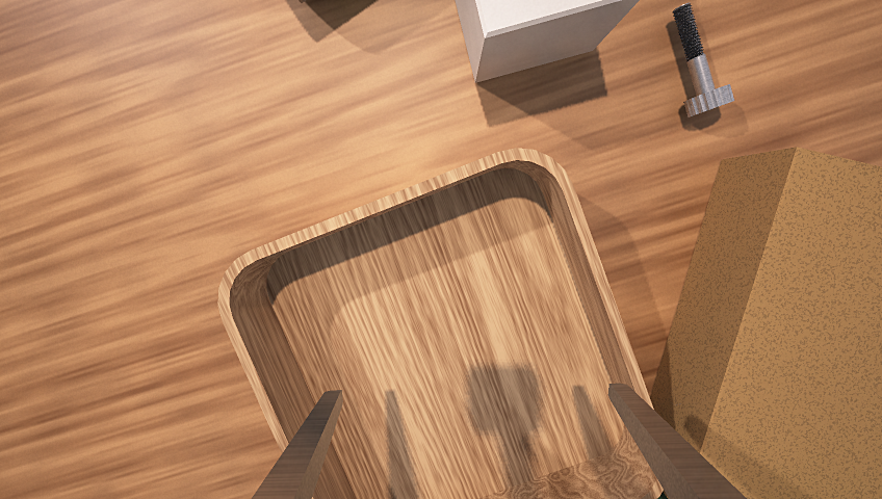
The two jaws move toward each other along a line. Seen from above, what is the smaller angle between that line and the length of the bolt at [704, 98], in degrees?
72 deg
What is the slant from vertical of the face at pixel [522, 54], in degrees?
0 deg
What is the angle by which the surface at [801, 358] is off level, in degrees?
0 deg
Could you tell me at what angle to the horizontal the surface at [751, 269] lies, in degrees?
90 deg
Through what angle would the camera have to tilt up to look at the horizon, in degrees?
84 deg
